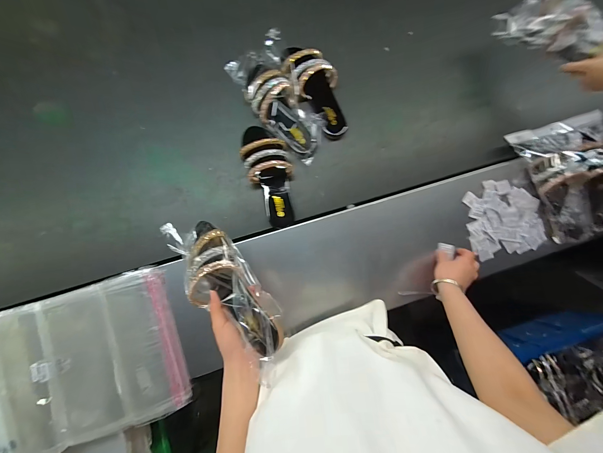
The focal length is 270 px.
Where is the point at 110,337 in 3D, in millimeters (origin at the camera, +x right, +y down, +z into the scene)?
(-379, 221, 532)

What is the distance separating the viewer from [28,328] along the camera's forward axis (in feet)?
1.648

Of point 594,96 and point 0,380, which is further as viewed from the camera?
point 594,96

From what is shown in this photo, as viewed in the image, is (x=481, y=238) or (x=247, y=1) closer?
(x=481, y=238)

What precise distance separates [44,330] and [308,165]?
2.065ft

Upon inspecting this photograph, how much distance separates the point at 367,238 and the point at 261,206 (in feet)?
0.846

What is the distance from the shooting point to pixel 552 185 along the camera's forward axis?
60.8cm

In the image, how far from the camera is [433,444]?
189 mm

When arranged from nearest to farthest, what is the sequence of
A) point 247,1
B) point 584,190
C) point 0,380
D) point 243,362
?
point 243,362 < point 0,380 < point 584,190 < point 247,1

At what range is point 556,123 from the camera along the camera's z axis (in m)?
0.675

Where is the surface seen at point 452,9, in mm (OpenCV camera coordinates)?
(389, -559, 689)

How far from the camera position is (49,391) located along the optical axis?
49.8 centimetres

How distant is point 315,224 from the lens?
680 mm

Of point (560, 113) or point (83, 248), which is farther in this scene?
point (560, 113)

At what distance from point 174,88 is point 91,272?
0.497 meters

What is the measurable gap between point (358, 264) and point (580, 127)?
65.9cm

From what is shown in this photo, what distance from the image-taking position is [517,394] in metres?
0.316

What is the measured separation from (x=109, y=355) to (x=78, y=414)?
0.366ft

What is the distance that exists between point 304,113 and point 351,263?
0.367 meters

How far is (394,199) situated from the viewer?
62.0cm

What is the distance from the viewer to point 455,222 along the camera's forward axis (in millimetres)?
624

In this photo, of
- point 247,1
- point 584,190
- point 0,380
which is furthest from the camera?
point 247,1

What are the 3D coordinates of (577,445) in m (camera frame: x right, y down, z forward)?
(0.215, 0.171, 0.209)
